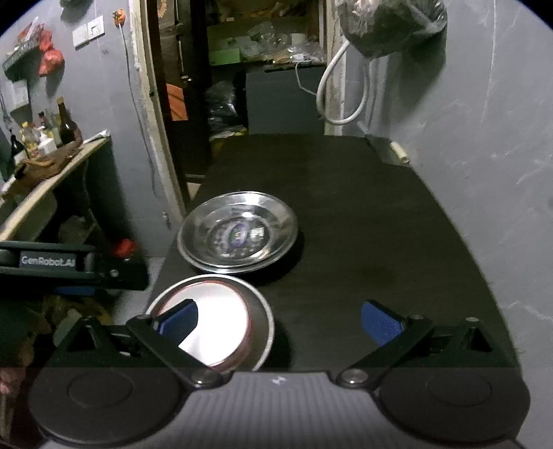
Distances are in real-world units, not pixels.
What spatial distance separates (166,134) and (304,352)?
41.81 inches

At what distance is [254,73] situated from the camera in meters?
1.068

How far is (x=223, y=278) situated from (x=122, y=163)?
40.97 inches

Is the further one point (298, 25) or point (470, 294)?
point (298, 25)

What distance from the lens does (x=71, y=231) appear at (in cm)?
90.6

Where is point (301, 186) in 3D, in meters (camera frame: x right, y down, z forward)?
(0.040, -0.100, 0.474)

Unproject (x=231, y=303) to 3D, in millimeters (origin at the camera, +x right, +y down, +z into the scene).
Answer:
(-43, 56, 216)

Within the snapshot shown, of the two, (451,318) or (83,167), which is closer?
(451,318)

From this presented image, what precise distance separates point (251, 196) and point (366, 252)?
19.5 centimetres

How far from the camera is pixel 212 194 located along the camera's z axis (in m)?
0.463

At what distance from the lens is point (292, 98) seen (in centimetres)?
115.2

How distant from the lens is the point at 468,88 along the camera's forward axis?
0.281 m

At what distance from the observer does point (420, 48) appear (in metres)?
0.386

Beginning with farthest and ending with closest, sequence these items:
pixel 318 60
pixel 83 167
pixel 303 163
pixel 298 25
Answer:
pixel 298 25 > pixel 318 60 > pixel 83 167 > pixel 303 163

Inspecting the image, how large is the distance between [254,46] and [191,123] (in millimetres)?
798

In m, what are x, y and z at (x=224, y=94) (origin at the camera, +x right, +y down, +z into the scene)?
(-0.414, -1.085, 1.661)

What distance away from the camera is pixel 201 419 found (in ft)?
0.129

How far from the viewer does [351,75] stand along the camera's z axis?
2.446 ft

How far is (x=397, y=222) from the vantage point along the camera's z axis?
39.0cm

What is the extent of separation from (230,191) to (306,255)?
0.210 metres

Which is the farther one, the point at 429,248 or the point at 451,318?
the point at 429,248

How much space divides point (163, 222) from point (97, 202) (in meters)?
0.387

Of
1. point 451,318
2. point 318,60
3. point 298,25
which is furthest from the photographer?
point 298,25
